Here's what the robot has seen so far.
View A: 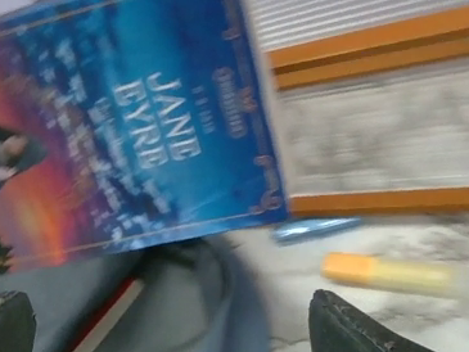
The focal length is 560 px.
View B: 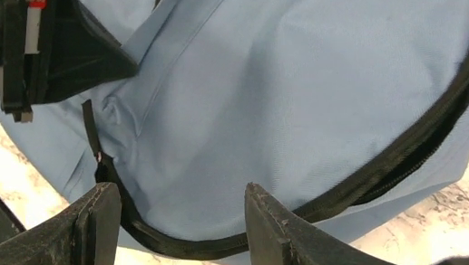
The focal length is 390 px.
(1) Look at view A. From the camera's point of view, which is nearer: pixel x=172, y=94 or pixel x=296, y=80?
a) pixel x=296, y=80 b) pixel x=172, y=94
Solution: b
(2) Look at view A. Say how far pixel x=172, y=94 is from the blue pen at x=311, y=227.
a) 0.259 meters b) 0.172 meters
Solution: a
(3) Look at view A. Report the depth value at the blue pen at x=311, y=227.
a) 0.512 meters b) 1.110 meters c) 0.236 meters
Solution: a
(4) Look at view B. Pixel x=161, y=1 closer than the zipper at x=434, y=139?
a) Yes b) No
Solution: b
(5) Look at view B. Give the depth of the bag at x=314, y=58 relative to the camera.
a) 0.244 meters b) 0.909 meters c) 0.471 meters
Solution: a
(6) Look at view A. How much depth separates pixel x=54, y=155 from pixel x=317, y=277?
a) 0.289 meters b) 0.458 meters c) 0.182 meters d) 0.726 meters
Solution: c
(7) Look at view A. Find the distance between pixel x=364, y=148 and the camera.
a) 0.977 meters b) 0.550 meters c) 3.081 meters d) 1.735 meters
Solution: b
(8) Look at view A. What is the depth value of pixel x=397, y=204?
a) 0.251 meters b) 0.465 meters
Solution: b
